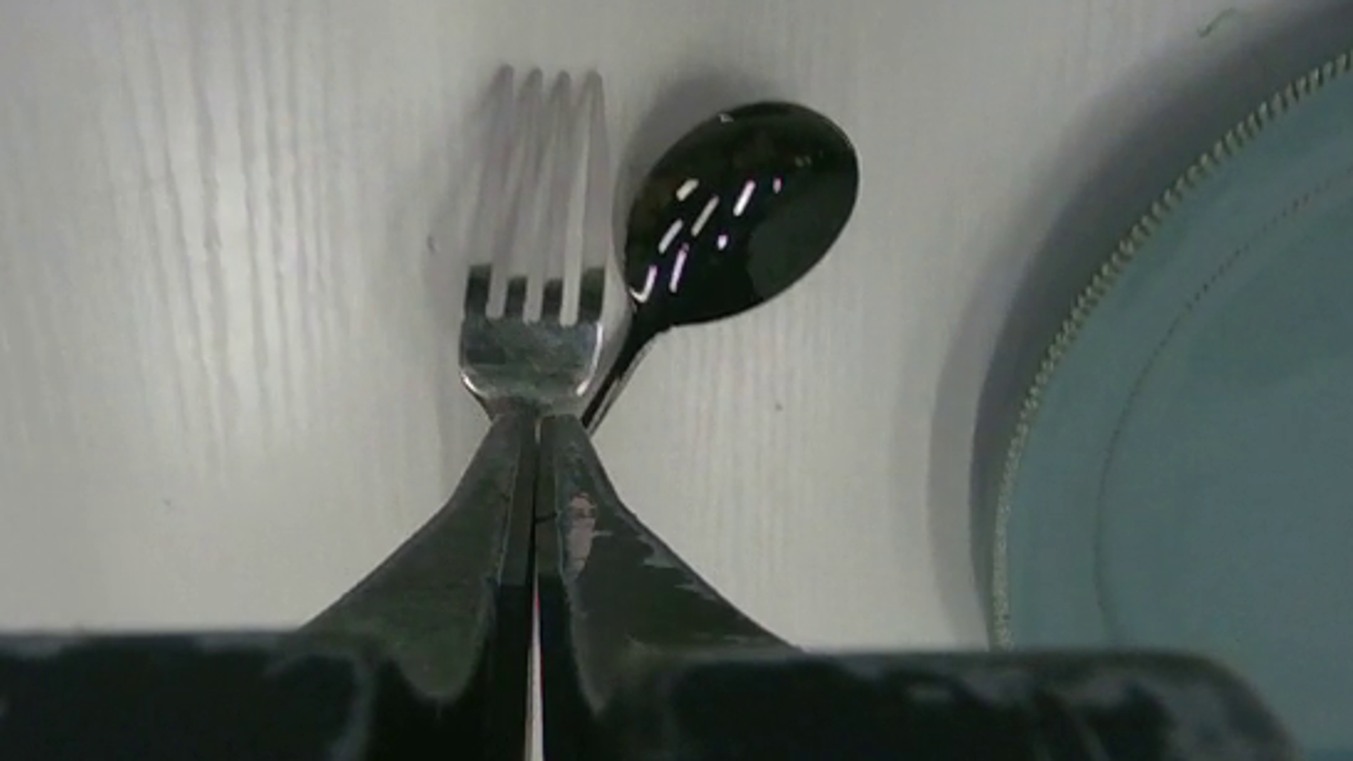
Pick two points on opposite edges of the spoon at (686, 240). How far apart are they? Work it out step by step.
Actual span: about 3.3 cm
Endpoints: (644, 182), (737, 311)
Span in pixels = sqrt((737 - 644)^2 + (311 - 182)^2) = 159 px
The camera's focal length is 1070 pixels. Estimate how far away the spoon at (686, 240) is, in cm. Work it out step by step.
Depth = focal length * actual span / span in pixels = 1070 * 3.3 / 159 = 22.2 cm
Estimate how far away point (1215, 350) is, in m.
0.230
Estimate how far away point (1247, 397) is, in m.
0.236
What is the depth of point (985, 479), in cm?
24.0
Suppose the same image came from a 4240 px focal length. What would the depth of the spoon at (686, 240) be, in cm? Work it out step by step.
Depth = focal length * actual span / span in pixels = 4240 * 3.3 / 159 = 88.0 cm
